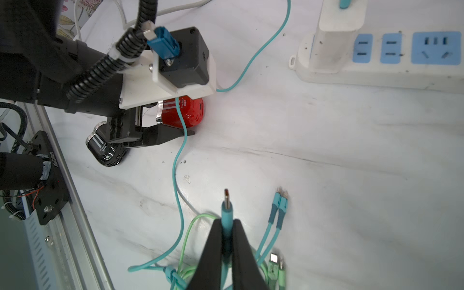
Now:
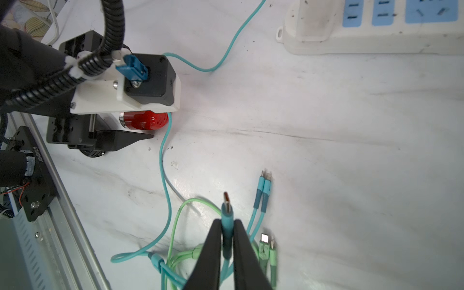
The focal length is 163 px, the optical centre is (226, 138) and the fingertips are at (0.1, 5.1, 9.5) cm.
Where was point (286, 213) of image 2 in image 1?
[295, 235]
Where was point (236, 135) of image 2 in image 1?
[248, 154]
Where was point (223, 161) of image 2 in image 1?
[235, 179]
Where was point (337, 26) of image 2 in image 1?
[348, 61]
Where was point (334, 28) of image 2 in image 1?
[345, 63]
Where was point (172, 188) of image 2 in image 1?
[184, 201]
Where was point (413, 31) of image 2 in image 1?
[419, 71]
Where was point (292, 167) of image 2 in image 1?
[302, 189]
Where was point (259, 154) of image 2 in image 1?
[270, 174]
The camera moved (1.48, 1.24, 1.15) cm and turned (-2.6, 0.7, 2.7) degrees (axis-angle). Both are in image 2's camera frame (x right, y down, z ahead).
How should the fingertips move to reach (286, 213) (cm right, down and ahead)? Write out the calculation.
In image 1: (295, 235)
Lens distortion: small
Corrected for the turn = (295, 235) rotated by (2.6, -0.7, -2.7) degrees = (295, 222)
Shift in x = 295 - 286 = 9 px, too small to triangulate
Estimated depth ≈ 17.3 cm
Right of the camera ≈ 6.3 cm
Down from the camera ≈ 7.5 cm
Offset = (right, down, depth) - fingertips = (6.3, 7.5, 17.3) - (0.1, 5.1, 9.5) = (6.2, 2.4, 7.8) cm
Between the fingers? no
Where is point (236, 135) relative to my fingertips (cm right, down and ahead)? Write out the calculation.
In image 1: (248, 154)
Lens distortion: small, but non-square pixels can throw off triangulation
Estimated depth ≈ 20.6 cm
Right of the camera = (x - centre x) × depth / focal length = (236 - 226) × 20.6 / 163 = 1.3 cm
Down from the camera = (y - centre y) × depth / focal length = (135 - 138) × 20.6 / 163 = -0.4 cm
Offset = (right, down, depth) - fingertips = (1.3, -0.4, 20.6) - (0.1, 5.1, 9.5) = (1.2, -5.5, 11.1) cm
Between the fingers? no
